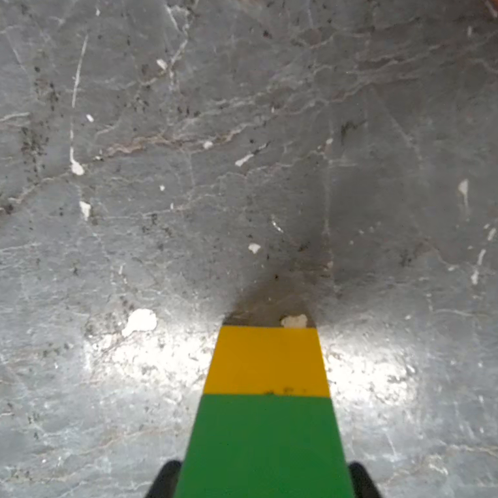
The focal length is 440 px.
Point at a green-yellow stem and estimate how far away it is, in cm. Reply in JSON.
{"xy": [268, 384], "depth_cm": 11.1}
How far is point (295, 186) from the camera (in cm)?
13.5
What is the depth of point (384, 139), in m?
0.131
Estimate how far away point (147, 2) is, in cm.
12.8
